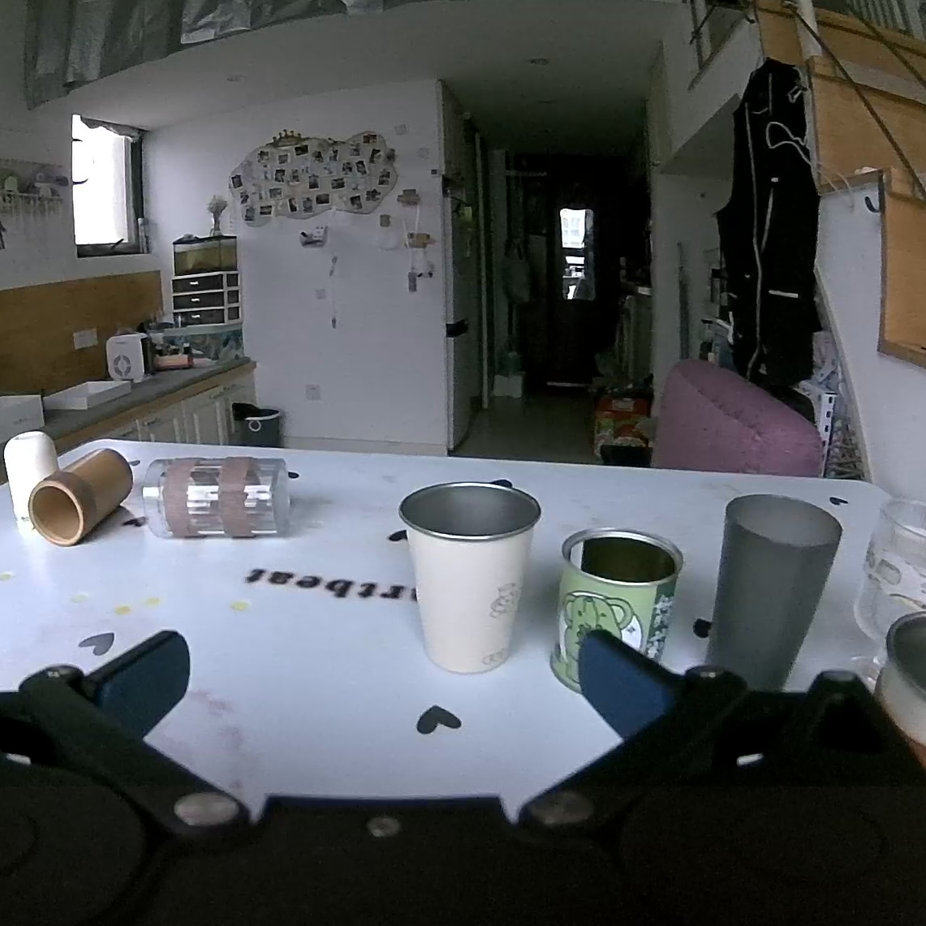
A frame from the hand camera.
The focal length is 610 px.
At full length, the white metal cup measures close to 11.6 cm.
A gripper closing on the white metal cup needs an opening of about 6.6 cm.
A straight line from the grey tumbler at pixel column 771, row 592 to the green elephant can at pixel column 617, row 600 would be 9.0 cm long.
